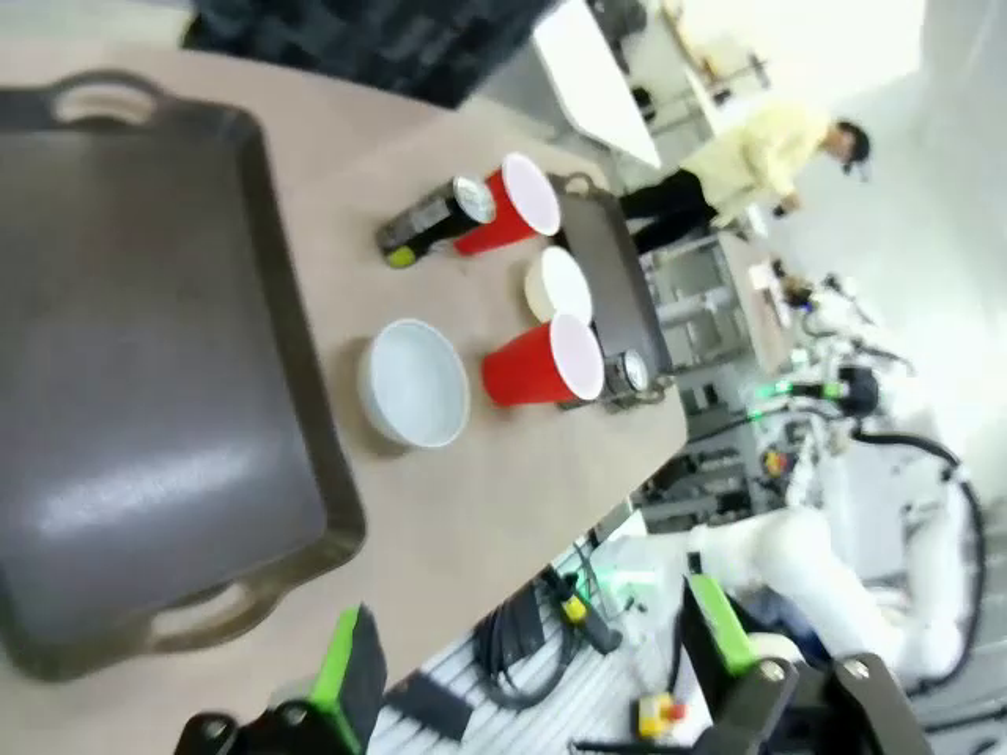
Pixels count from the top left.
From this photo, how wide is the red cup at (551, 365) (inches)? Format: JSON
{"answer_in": 3.2}
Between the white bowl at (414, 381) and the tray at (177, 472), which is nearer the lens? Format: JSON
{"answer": "tray"}
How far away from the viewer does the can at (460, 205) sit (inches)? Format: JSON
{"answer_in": 20.1}
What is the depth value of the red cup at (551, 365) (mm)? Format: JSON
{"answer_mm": 587}
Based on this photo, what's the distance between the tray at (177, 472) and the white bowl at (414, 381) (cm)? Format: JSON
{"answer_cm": 25.4}
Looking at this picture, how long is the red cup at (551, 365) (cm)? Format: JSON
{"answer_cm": 13.5}
